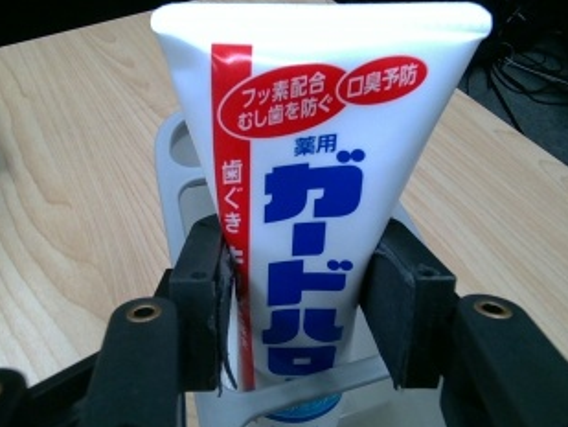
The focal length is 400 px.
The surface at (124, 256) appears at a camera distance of 24.3 centimeters.
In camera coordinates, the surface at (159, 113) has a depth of 32.5 centimeters.
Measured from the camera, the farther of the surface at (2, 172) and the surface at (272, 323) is the surface at (2, 172).
